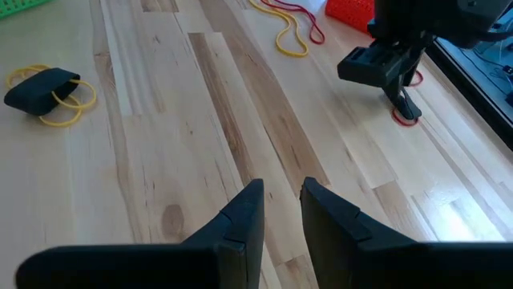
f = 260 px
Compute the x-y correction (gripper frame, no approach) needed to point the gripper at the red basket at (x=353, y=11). 13.6 centimetres right, 10.9 centimetres up
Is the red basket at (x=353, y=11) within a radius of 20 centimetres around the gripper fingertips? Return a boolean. False
